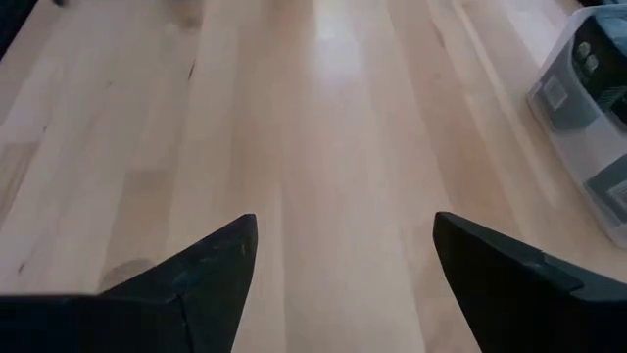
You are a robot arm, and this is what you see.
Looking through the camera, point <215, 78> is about 34.9 cm away.
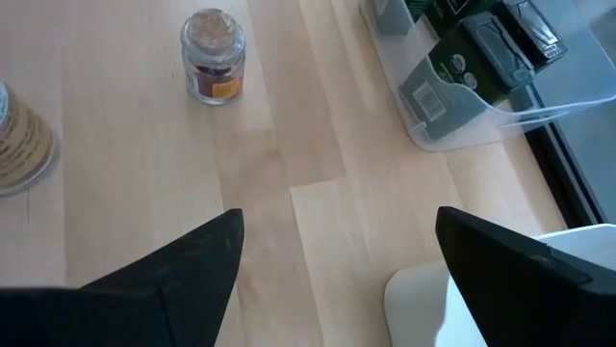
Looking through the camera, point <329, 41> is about 28.4 cm away.
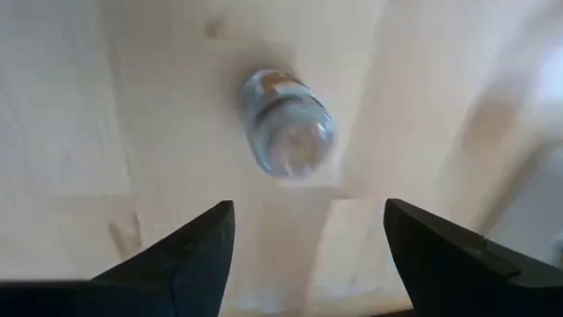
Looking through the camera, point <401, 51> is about 17.8 cm away.
